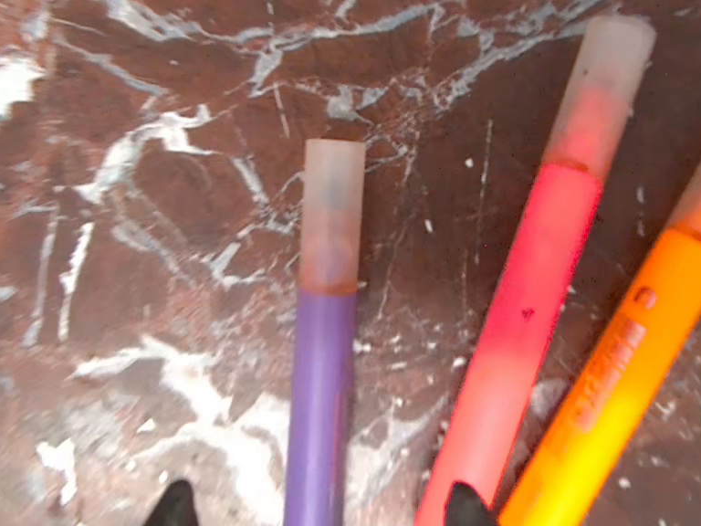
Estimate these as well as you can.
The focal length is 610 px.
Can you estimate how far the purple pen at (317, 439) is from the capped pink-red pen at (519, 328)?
5.6cm.
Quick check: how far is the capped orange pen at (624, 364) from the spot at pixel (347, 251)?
6.9cm.
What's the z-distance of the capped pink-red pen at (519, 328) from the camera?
15.3cm.
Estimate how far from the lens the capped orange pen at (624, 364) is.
15.5cm.
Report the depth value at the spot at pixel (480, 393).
15.9cm.
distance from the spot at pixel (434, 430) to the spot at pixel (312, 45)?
10.1cm.
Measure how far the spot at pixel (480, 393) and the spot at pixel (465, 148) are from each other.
5.7cm.
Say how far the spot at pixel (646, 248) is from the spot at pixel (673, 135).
2.7cm.
